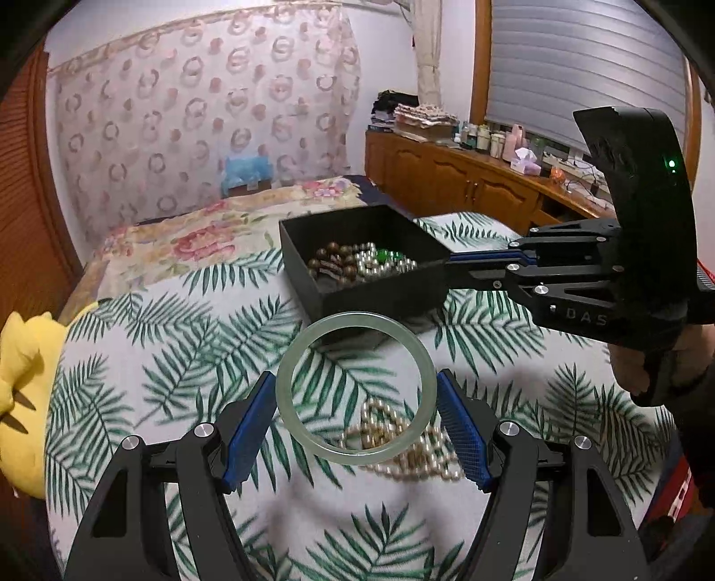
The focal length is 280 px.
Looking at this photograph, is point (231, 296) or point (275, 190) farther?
point (275, 190)

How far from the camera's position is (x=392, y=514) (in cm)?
12.6

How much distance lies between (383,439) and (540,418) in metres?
0.130

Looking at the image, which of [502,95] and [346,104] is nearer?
[502,95]

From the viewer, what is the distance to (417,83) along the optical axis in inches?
65.20

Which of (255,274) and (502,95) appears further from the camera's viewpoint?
(502,95)

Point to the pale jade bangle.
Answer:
(355, 389)

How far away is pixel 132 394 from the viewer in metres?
0.164

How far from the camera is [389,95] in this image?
1610 millimetres

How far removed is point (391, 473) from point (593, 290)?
15.3 centimetres

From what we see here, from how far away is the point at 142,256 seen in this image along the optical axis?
84.3 centimetres

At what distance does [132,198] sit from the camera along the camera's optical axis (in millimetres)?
1339

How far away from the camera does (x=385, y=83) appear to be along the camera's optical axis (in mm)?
1673

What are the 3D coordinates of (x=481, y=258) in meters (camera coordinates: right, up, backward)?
(0.078, 0.028, -0.158)

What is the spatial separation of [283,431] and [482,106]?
2095 mm

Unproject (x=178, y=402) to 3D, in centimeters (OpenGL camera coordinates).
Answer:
(-13.7, -7.5, -16.8)

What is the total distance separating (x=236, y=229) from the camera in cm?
99.0

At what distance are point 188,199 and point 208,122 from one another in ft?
1.897

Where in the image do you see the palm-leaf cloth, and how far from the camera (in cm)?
[187,357], 20.0 cm
